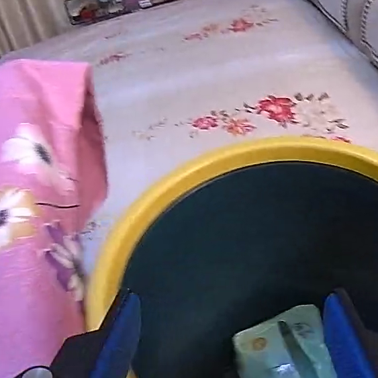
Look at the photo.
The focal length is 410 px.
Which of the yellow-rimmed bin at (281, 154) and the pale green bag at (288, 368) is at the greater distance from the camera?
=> Looks like the pale green bag.
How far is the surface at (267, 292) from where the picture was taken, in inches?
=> The surface at (267, 292) sits about 15.2 in away.
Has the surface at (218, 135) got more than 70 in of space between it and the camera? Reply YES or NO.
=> NO
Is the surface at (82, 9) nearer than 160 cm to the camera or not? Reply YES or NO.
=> NO
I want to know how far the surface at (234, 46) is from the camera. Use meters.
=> It's 1.536 m away.
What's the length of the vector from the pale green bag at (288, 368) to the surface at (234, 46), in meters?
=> That's roughly 1.386 m.
